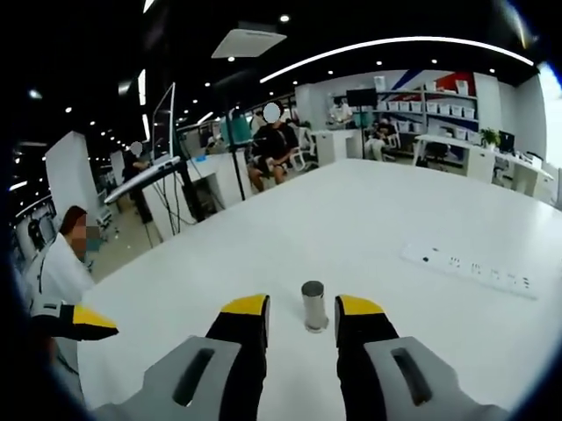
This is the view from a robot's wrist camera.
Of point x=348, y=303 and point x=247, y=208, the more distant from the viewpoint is point x=247, y=208.
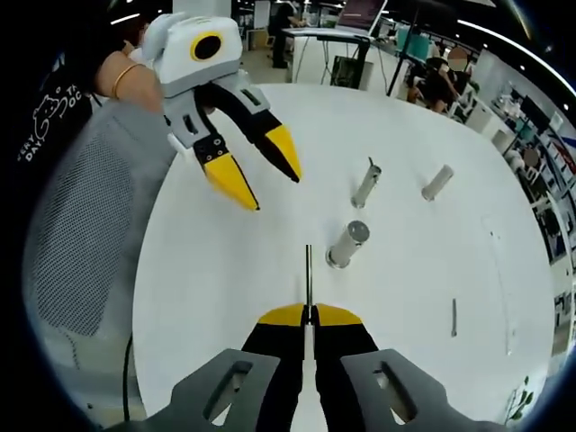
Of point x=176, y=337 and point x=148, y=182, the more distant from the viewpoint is point x=148, y=182.
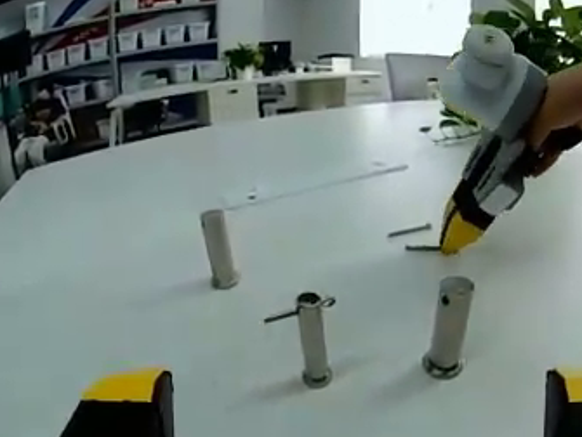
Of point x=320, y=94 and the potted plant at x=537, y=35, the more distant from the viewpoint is point x=320, y=94.
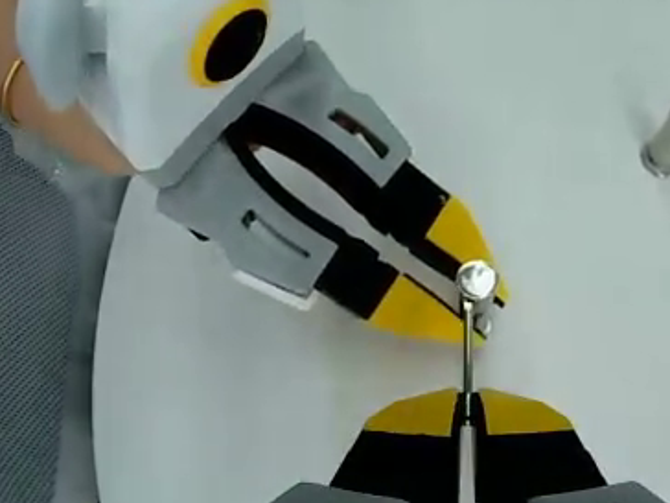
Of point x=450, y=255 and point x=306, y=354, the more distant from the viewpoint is point x=306, y=354.
